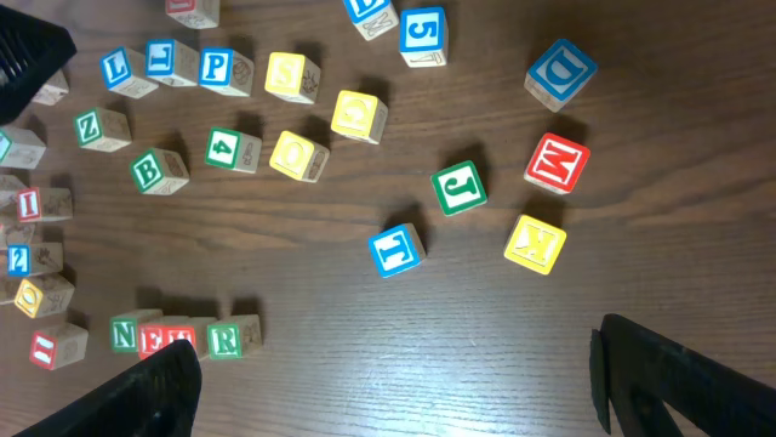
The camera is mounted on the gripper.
On a round trip from its current spot to the green-framed cube seen at x=456, y=182 and back, does the gripper's outbound leg head left in the camera view?
no
If the gripper must move toward the green-framed cube seen at x=456, y=182, should it shift right or left in the camera image?
right
